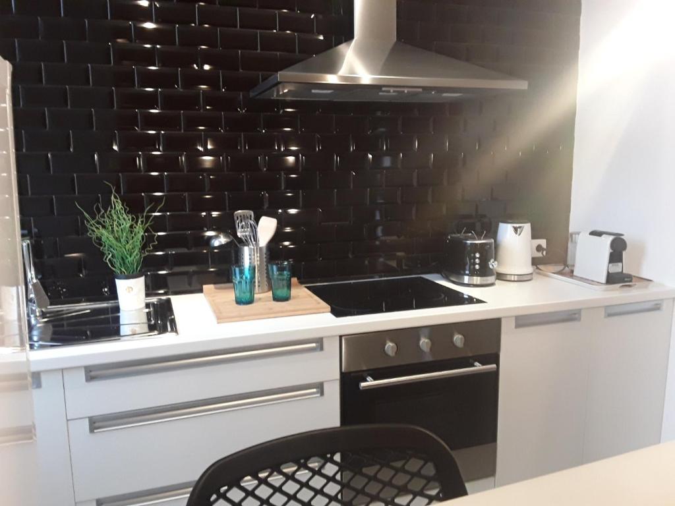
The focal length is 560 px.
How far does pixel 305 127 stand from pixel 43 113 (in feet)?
3.16

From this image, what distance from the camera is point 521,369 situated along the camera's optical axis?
2057 mm

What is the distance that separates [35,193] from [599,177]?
7.71ft

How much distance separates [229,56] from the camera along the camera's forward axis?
215 cm

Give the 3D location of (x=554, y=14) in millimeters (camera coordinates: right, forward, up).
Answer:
(1004, 2588, 1108)

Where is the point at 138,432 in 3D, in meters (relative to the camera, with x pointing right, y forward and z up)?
(-0.59, 1.65, -0.53)

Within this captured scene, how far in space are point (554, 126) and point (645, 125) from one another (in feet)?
1.43

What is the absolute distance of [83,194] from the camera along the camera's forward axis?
6.73 ft

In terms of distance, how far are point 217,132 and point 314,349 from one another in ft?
3.13

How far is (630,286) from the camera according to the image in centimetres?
225

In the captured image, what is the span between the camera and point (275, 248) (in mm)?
2336

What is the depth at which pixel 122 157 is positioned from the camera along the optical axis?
6.81 feet

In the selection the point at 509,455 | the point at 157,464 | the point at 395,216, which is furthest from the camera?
the point at 395,216

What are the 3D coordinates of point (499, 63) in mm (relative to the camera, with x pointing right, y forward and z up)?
(738, 2543, 864)

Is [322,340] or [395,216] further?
[395,216]

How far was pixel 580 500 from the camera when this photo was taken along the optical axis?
81cm

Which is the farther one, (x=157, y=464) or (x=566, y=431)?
(x=566, y=431)

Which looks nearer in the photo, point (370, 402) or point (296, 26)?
point (370, 402)

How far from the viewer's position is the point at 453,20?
8.00 ft

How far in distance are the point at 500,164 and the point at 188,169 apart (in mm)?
1410

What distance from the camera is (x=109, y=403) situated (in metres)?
1.61

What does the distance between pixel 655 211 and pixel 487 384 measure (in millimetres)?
1047

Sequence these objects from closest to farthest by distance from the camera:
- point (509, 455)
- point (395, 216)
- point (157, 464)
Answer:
point (157, 464), point (509, 455), point (395, 216)
